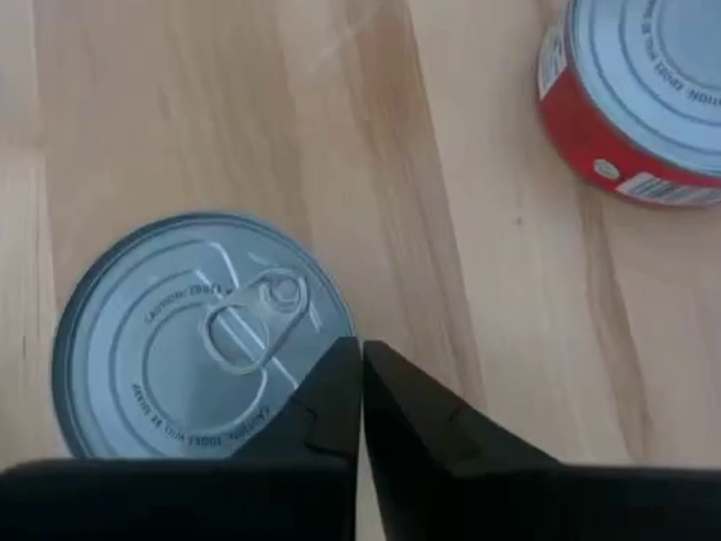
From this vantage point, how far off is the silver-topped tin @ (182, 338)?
I'd say 12.9 cm.
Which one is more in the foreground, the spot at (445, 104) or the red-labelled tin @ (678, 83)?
The red-labelled tin @ (678, 83) is nearer the lens.
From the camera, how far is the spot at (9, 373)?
16.1 cm.
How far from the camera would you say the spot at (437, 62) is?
That's 17.0 cm.
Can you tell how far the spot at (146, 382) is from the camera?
That's 12.7 cm.
